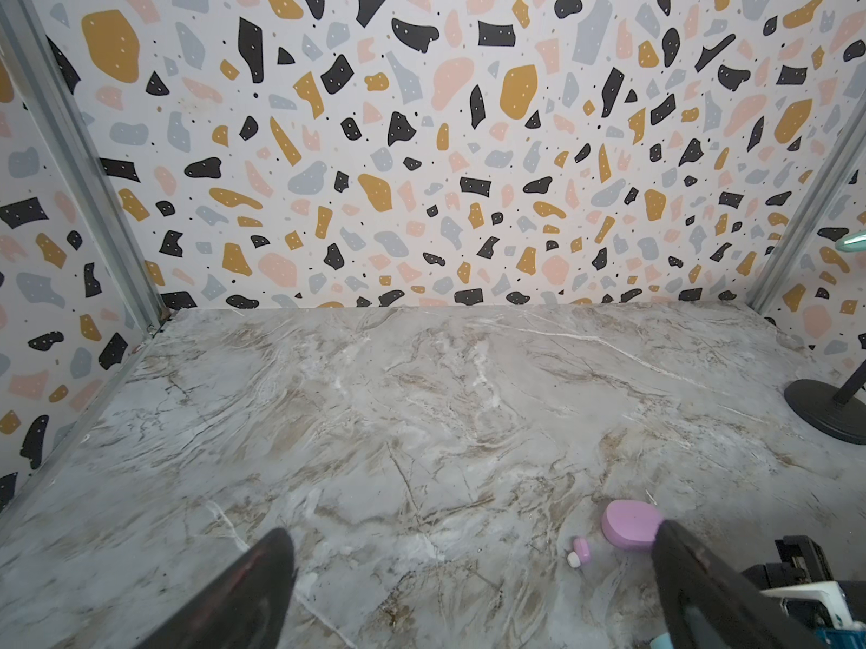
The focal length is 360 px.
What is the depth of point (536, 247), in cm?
67.9
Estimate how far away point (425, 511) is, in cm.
37.2
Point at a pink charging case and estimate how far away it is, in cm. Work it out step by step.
Pixel: (631, 521)
Edge pixels: (619, 548), (640, 501)
Size in pixels = sqrt((640 - 619)^2 + (548 - 501)^2) = 51 px
Real size: about 4.9 cm
Distance = focal length * real size / size in pixels = 360 * 4.9 / 51 = 34.6 cm
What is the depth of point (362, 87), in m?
0.493
